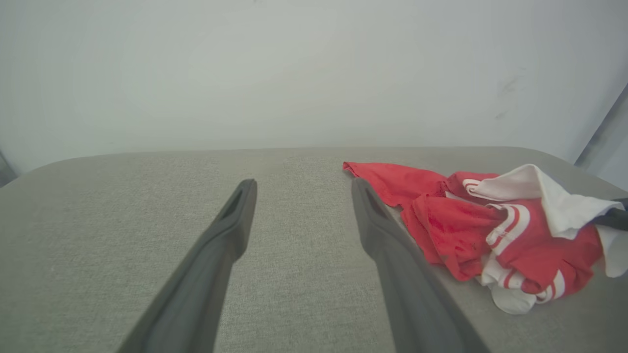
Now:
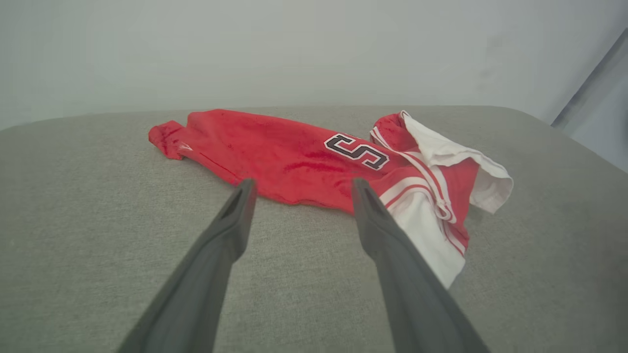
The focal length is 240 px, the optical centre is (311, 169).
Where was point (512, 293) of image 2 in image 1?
[556, 337]
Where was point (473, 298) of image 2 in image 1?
[515, 341]
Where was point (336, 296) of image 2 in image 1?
[372, 336]
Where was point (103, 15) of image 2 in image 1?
[149, 67]
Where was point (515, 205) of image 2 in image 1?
hidden
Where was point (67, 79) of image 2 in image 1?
[109, 120]
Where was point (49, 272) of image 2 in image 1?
[86, 299]
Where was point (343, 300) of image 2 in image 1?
[380, 340]
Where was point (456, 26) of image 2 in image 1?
[465, 74]
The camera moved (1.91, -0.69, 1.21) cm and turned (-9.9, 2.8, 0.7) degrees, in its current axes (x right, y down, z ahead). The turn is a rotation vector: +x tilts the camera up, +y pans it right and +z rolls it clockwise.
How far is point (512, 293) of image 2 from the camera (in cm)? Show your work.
Same point in image 1: (556, 337)
Lens distortion: too large to triangulate
Estimated depth: about 20.7 cm
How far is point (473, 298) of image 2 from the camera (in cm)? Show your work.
Same point in image 1: (515, 341)
Lens distortion: too large to triangulate
Estimated depth: about 20.1 cm
